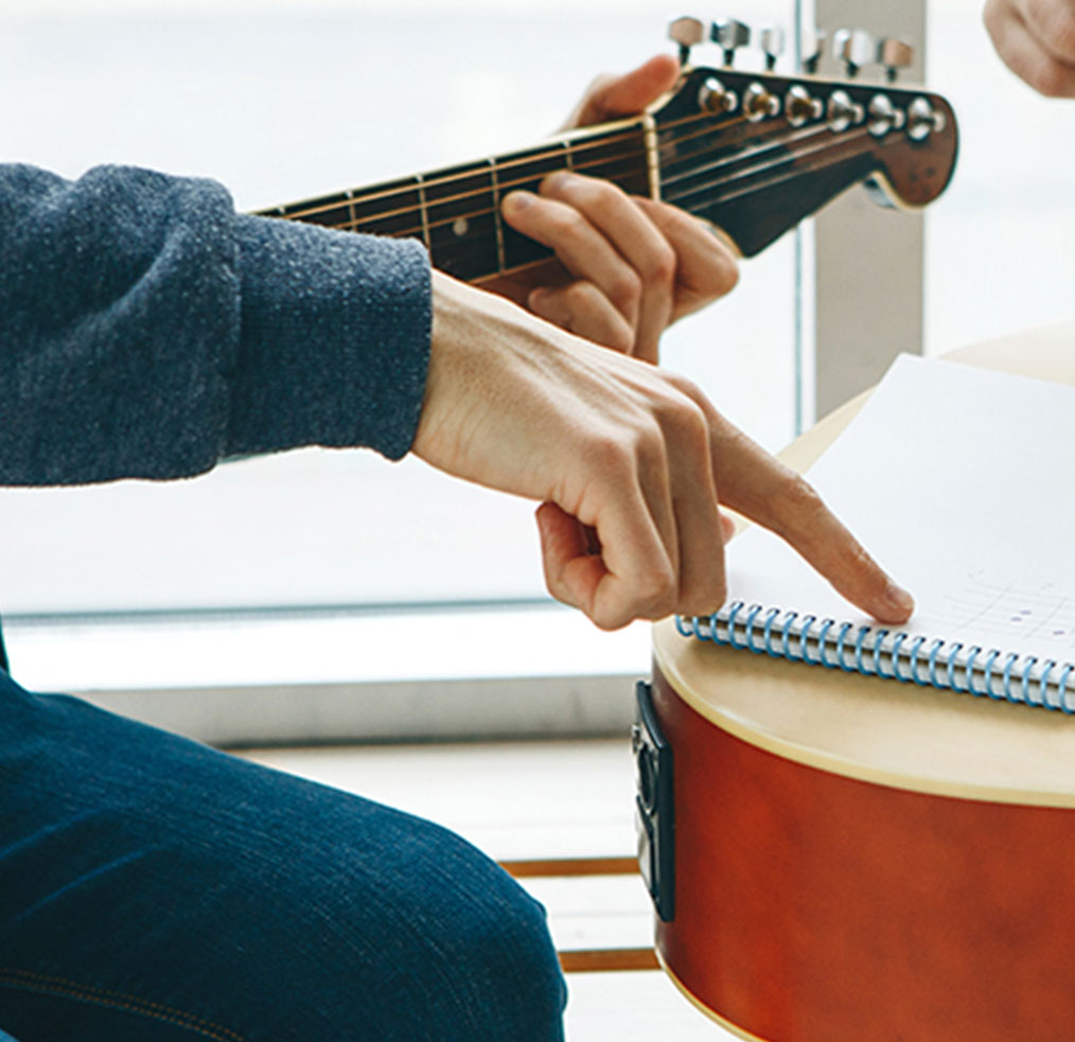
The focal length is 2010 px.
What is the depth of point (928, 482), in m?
0.853
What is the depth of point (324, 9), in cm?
146.8
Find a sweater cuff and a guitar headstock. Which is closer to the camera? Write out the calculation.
Sweater cuff: at (327, 340), depth ≈ 76.7 cm
Guitar headstock: at (795, 134), depth ≈ 116.7 cm
Depths: 76.7 < 116.7
Closer: sweater cuff
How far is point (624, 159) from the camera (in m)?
1.139
